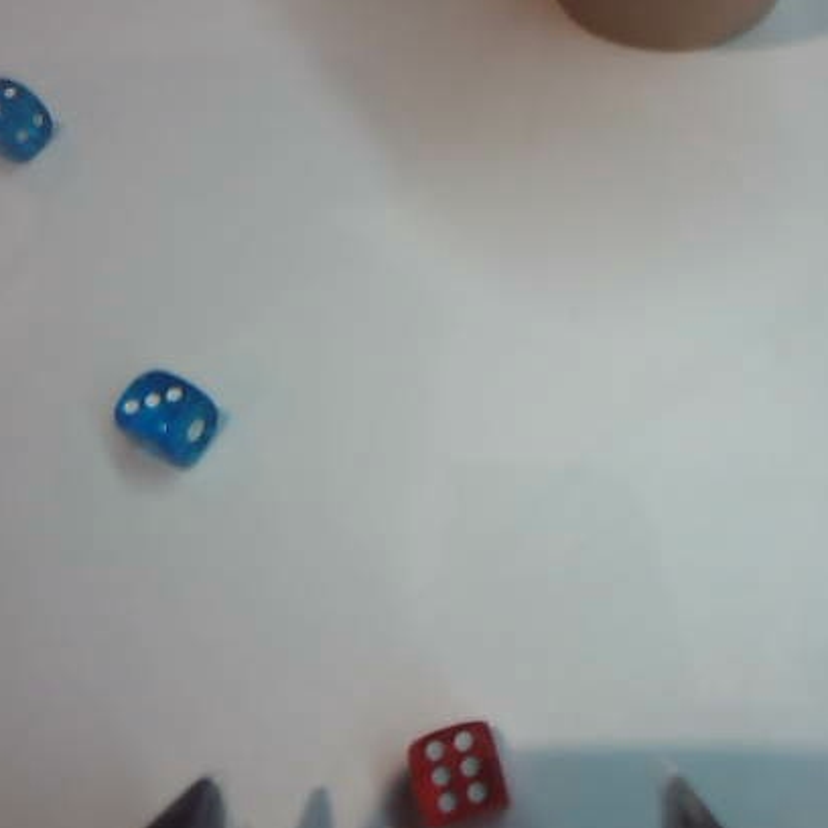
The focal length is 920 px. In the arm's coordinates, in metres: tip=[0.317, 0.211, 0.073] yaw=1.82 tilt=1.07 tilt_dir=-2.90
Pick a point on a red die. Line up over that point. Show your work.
Red die: pixel (455, 766)
Where the gripper would land: (458, 811)
Offset right in the image ~ -0.001 m
Offset up in the image ~ 0.005 m
Image right, in the arm's axes = (cos(yaw), sin(yaw)) = (cos(1.82), sin(1.82)) = (-0.247, 0.969)
Image up, in the arm's axes = (-sin(yaw), cos(yaw)) = (-0.969, -0.247)
Move = offset right * image right + offset up * image up = -0.001 * (-0.247, 0.969) + 0.005 * (-0.969, -0.247) = (-0.005, -0.002) m
Goal = tip + move = (0.317, 0.211) + (-0.005, -0.002) = (0.312, 0.209) m
Distance to move = sqrt((-0.005)**2 + (-0.002)**2) = 0.005 m
Lined up before moving (within 0.02 m)? 0.005 < 0.02, so yes
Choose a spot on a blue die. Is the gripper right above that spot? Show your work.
Blue die: pixel (165, 415)
Where the gripper would land: (458, 811)
Offset right in the image ~ -0.050 m
Offset up in the image ~ 0.058 m
Image right, in the arm's axes = (cos(yaw), sin(yaw)) = (cos(1.82), sin(1.82)) = (-0.247, 0.969)
Image up, in the arm's axes = (-sin(yaw), cos(yaw)) = (-0.969, -0.247)
Move = offset right * image right + offset up * image up = -0.050 * (-0.247, 0.969) + 0.058 * (-0.969, -0.247) = (-0.044, -0.063) m
Goal = tip + move = (0.317, 0.211) + (-0.044, -0.063) = (0.273, 0.148) m
Distance to move = sqrt((-0.044)**2 + (-0.063)**2) = 0.077 m
Lined up (within 0.02 m)? 0.077 >= 0.02, so no
